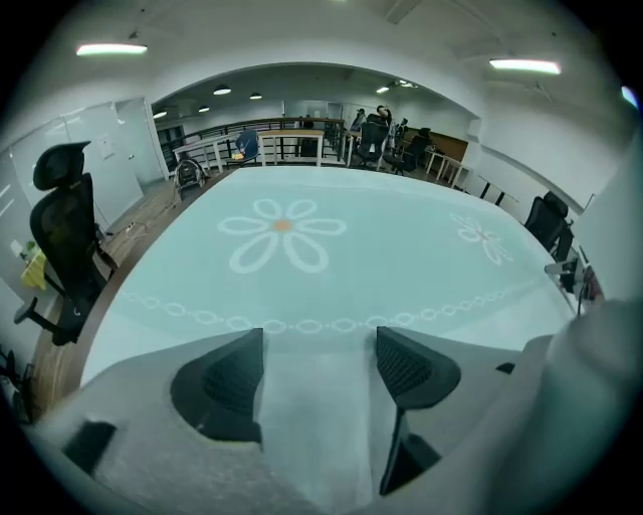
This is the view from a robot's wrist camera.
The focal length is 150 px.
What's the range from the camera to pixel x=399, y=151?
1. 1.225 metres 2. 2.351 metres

2

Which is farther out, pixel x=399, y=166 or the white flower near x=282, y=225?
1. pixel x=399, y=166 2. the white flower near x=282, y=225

1

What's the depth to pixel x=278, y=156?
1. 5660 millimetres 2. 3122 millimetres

2

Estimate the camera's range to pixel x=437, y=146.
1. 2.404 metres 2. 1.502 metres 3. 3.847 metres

3

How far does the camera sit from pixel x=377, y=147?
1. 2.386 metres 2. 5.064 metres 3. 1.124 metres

1

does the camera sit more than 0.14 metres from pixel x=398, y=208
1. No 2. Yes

2

